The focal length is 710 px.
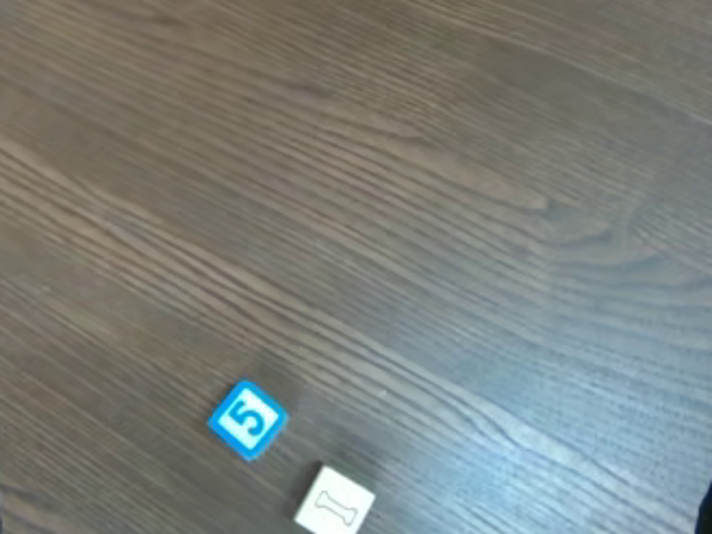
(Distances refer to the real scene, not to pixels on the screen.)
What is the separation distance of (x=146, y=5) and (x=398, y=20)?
6.40 inches

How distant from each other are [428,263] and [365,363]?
0.221ft

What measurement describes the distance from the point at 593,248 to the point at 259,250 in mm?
192

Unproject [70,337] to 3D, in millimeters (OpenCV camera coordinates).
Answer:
(-162, 40, 391)

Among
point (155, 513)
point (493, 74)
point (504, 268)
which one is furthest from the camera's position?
point (493, 74)

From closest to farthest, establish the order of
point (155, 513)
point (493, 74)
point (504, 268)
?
1. point (155, 513)
2. point (504, 268)
3. point (493, 74)

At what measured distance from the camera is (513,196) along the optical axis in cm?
41.7

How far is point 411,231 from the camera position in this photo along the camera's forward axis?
1.347 ft

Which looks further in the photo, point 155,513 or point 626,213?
point 626,213

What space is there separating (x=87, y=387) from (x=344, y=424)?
0.470ft

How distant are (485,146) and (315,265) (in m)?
0.124

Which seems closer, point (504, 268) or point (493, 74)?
point (504, 268)

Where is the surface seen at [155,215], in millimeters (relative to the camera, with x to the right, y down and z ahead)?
(-118, -30, 410)

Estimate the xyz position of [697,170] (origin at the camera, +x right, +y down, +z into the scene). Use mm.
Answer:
(201, -57, 423)

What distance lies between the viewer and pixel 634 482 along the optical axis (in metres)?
0.379

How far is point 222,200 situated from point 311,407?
0.428 feet

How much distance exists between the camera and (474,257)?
407mm

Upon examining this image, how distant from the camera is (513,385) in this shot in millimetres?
390

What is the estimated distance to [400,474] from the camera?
1.238 ft

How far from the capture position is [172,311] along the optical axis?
396mm

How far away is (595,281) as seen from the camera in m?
0.406

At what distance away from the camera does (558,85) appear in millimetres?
435
